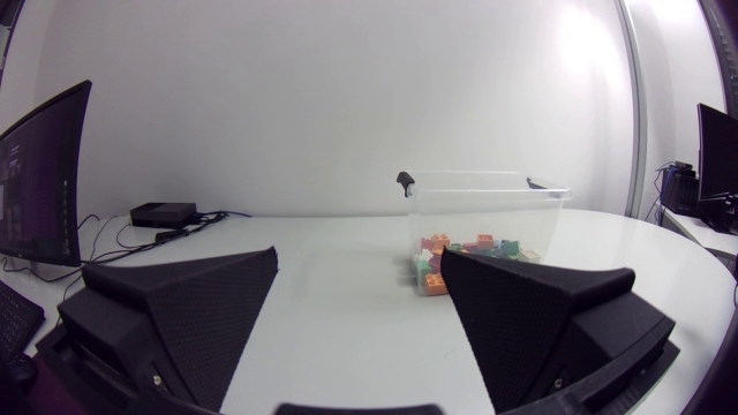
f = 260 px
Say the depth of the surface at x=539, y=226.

0.342 m

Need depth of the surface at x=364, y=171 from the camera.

0.791 m

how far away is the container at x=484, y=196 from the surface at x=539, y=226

0.129 m

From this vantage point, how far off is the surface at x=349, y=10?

0.683 m

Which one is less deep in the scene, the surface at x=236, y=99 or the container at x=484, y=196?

the container at x=484, y=196

